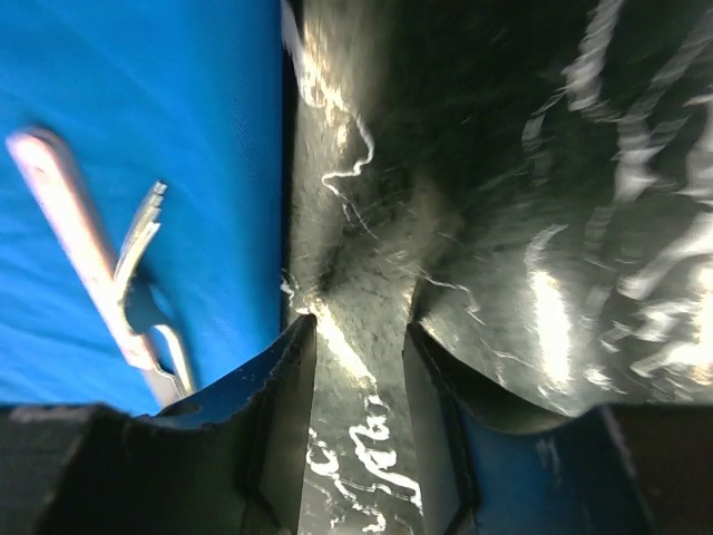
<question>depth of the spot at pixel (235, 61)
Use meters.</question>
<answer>0.094</answer>
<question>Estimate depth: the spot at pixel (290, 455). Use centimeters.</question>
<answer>10.1</answer>
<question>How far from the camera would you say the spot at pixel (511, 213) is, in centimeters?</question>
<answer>11.1</answer>
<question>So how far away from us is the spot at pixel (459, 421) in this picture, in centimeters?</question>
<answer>6.9</answer>
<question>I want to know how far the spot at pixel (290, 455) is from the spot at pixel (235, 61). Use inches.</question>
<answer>3.5</answer>
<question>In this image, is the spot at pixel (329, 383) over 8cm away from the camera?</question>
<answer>Yes</answer>
